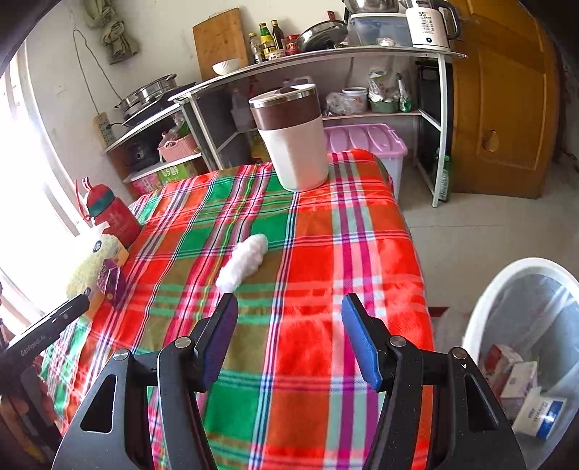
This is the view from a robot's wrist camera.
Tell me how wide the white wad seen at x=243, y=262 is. 1.1 inches
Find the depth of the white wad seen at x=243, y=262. 7.9 inches
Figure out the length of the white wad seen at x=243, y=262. 2.7 inches
